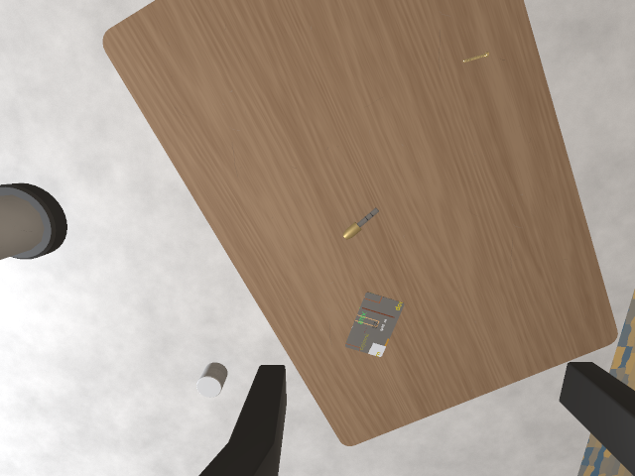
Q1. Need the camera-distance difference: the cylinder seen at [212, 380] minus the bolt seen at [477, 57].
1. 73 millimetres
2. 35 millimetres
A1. 1. 73 millimetres

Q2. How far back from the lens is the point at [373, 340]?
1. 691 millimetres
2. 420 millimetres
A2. 2. 420 millimetres

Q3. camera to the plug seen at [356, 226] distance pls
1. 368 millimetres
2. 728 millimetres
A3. 1. 368 millimetres

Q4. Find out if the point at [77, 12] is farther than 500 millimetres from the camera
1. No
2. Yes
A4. 1. No

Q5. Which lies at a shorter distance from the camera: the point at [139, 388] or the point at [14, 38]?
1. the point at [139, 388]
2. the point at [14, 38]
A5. 2. the point at [14, 38]

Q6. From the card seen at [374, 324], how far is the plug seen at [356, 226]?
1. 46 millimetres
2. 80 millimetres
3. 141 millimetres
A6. 3. 141 millimetres

